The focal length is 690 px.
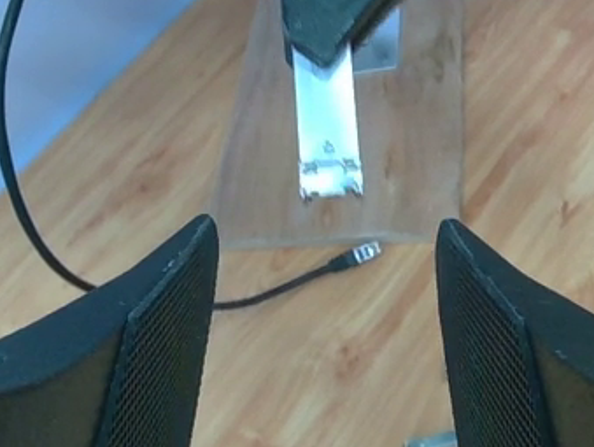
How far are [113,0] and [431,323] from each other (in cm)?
49.3

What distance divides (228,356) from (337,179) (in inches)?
16.30

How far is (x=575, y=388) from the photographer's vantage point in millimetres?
73

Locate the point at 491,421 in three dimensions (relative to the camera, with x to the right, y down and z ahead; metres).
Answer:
(0.028, 0.028, 0.101)

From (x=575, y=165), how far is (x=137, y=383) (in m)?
0.49

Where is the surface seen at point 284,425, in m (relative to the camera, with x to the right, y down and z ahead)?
(-0.008, 0.142, 0.504)

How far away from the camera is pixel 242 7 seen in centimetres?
75.2

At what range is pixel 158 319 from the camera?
10.3 cm

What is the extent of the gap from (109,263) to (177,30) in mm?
291

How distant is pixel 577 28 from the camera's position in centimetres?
58.4

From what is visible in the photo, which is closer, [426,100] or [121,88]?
[426,100]

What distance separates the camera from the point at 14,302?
0.65 metres

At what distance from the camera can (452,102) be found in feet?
1.90

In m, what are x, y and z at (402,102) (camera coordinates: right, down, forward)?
(0.093, -0.107, 0.594)

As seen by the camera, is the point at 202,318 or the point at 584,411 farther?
the point at 202,318

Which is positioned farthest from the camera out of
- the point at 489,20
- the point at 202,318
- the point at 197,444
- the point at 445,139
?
the point at 489,20

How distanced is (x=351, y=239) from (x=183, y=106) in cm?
26.1

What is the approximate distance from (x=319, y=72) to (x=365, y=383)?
0.38 metres

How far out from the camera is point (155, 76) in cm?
74.4

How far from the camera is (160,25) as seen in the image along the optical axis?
78.8 cm

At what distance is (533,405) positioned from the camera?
8.0cm

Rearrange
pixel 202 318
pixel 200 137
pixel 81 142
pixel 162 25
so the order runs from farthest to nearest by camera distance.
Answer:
pixel 162 25
pixel 81 142
pixel 200 137
pixel 202 318

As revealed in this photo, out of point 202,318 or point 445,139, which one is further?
point 445,139
